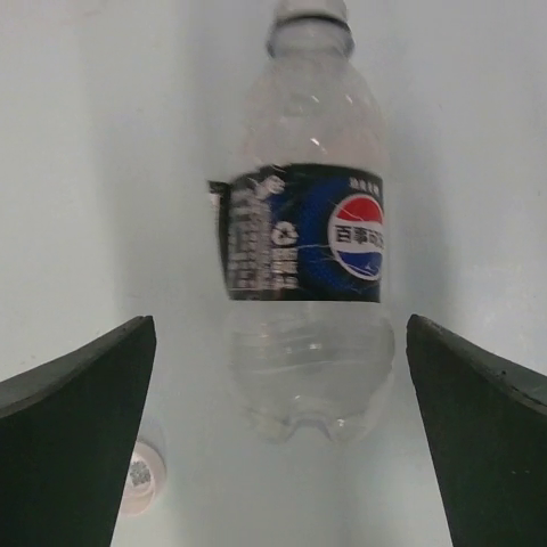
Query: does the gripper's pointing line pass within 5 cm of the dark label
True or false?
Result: True.
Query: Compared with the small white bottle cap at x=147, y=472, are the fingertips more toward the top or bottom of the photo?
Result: Top.
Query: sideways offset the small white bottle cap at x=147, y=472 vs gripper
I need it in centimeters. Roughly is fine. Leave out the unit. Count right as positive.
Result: -6
